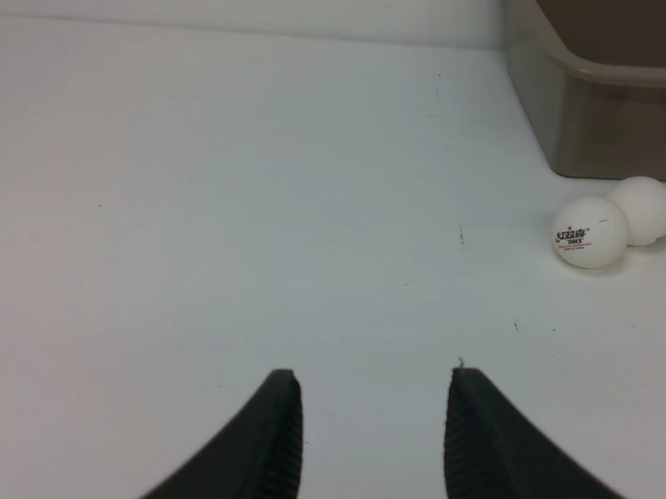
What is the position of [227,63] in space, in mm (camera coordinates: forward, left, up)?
(497, 82, 145)

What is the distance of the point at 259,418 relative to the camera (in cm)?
9.5

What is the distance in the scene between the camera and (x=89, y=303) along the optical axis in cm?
30.3

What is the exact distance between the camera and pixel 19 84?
1.473ft

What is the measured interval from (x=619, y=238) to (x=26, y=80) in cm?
40.2

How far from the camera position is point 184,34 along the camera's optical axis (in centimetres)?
52.8

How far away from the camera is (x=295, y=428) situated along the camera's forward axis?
0.101m

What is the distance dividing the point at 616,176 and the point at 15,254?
358 mm

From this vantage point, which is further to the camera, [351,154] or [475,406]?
[351,154]

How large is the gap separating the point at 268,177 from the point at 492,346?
0.173m

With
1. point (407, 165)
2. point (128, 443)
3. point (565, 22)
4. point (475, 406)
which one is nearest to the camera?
point (475, 406)

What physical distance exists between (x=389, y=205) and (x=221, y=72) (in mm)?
194

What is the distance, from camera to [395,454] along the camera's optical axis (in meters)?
0.254

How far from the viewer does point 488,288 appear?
13.04 inches

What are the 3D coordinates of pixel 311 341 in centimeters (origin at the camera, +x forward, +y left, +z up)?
(29.5, 1.0, -4.3)

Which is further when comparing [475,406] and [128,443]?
[128,443]

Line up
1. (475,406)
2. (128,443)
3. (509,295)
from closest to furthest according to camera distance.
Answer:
1. (475,406)
2. (128,443)
3. (509,295)

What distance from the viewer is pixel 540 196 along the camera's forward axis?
1.302 ft

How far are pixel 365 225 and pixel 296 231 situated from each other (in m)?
0.040

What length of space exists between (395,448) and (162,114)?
286 millimetres

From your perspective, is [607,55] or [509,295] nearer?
[509,295]

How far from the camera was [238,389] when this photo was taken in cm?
27.2

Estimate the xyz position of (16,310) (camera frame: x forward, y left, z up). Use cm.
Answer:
(29.7, 14.5, -2.8)
